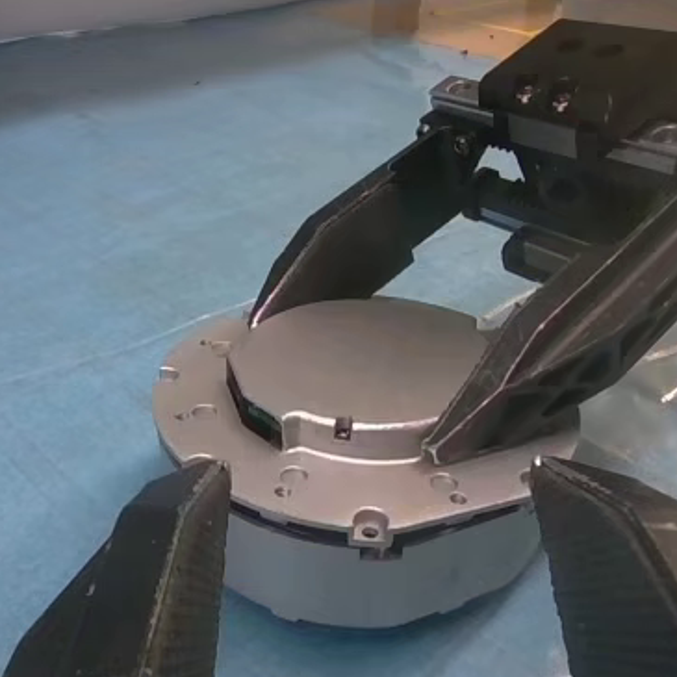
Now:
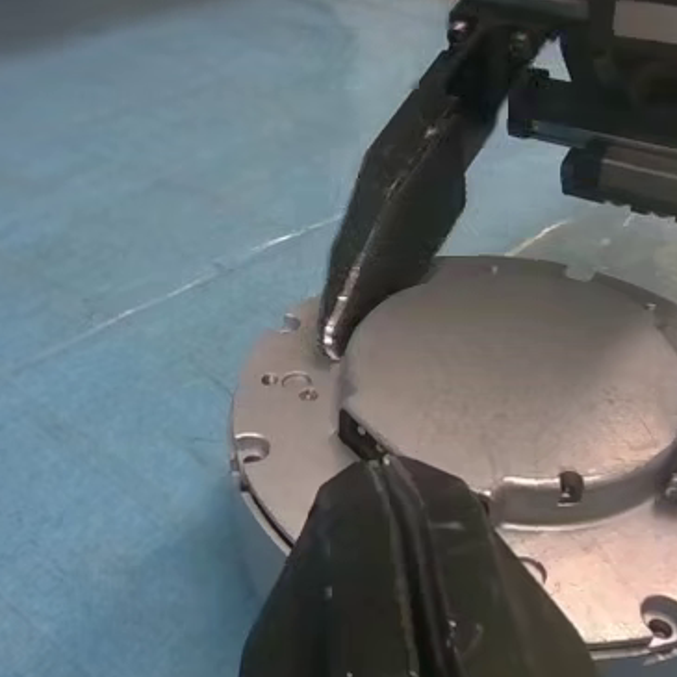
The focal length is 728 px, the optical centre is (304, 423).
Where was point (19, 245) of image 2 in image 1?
[122, 258]
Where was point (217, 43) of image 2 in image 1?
[300, 99]
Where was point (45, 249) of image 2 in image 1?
[143, 262]
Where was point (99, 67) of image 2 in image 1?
[197, 115]
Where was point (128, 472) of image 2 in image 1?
hidden
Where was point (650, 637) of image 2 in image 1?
moved
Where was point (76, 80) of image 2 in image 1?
[177, 125]
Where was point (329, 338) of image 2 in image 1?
moved
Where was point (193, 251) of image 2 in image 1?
[261, 272]
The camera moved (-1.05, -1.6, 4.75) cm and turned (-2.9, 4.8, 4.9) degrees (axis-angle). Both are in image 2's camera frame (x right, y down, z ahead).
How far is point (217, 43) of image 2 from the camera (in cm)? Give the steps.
Match in image 1: (300, 99)
Lens distortion: too large to triangulate
Depth ≈ 41.2 cm
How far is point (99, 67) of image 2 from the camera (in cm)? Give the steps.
Match in image 1: (197, 115)
Lens distortion: too large to triangulate
Depth ≈ 37.6 cm
